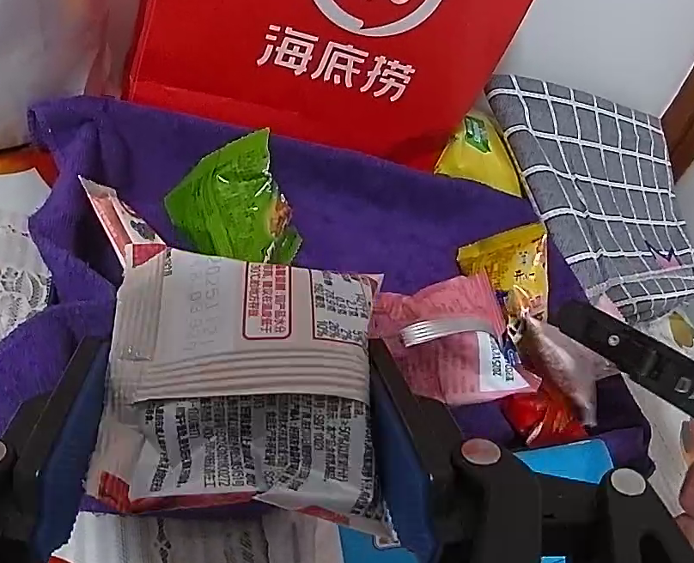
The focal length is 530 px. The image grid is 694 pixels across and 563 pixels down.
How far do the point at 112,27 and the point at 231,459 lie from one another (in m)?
0.330

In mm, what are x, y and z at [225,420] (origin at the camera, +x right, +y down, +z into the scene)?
(-22, 27, 98)

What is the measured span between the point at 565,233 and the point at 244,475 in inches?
14.08

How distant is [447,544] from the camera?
0.072m

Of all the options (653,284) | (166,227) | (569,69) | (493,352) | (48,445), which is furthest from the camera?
(569,69)

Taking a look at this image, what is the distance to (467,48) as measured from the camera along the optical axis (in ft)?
0.996

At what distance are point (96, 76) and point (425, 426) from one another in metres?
0.279

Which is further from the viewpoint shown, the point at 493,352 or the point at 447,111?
the point at 447,111

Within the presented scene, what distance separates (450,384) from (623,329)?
0.087 metres

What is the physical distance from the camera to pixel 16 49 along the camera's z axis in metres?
0.194

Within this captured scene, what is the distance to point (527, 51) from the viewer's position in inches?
18.58

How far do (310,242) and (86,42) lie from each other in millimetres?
173

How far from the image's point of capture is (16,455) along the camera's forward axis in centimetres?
6.9

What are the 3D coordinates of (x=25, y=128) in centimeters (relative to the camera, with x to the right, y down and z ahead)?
(-16.9, -8.0, 23.5)

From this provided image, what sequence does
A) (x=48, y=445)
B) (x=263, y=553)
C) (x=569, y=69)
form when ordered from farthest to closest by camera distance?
(x=569, y=69)
(x=263, y=553)
(x=48, y=445)

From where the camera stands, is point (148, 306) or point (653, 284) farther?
point (653, 284)

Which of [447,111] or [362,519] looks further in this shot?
[447,111]

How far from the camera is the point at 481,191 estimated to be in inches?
15.17

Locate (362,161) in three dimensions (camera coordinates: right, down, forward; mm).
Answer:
(11, -76, 334)

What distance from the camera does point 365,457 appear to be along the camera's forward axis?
100 millimetres

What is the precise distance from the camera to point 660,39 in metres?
0.517

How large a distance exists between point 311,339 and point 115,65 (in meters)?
0.299

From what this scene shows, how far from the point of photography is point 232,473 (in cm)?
9.4
